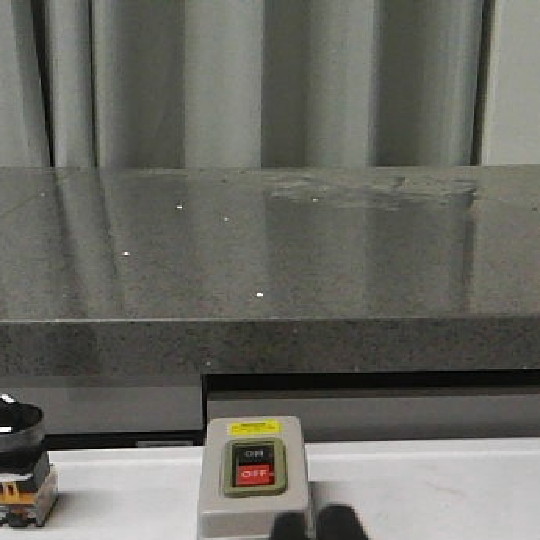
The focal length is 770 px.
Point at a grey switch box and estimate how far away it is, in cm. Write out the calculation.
Position in the image: (255, 481)
Edge pixels: (199, 503), (309, 503)
Size in the image = 309 − 199 = 110 px
Actual size ≈ 5.5 cm
Distance = focal length × actual size ÷ size in the image = 770 × 5.5 ÷ 110 = 38.5 cm
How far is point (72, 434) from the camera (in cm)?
54.4
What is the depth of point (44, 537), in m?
0.44
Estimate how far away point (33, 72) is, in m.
1.03
